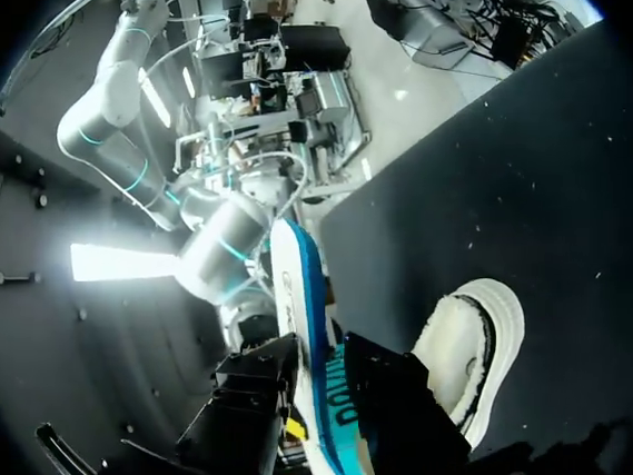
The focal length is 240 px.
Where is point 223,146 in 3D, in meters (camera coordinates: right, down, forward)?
(-0.725, -0.718, 1.636)

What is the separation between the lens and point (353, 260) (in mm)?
473

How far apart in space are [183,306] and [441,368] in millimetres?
4820

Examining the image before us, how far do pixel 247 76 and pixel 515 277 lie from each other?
2.276 metres

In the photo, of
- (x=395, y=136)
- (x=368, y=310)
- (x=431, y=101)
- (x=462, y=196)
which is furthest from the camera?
(x=395, y=136)

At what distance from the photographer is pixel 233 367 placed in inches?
2.90

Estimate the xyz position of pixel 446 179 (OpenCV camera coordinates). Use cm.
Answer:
(11.8, -5.4, 18.7)

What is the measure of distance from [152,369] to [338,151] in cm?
380.8

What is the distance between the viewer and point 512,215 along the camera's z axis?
12.5 cm

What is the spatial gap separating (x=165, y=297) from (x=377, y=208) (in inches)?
166.83

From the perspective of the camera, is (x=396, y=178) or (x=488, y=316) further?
(x=396, y=178)

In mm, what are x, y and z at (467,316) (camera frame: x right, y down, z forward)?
(105, 53, 132)

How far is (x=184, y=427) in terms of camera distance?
244.4cm

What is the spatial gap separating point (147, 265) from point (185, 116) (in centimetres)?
383.2

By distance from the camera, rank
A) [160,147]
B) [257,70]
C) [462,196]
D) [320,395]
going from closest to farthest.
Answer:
[320,395], [462,196], [257,70], [160,147]

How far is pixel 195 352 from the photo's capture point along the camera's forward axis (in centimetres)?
385.3

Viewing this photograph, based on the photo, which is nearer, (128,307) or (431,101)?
(431,101)

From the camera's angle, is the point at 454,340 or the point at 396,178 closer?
the point at 454,340

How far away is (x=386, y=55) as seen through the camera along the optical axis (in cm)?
113.6

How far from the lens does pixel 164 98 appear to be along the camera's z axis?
3629 mm

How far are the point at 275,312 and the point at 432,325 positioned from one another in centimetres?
21.2

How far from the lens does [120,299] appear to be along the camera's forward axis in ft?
7.324

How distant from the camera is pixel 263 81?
5.772 ft
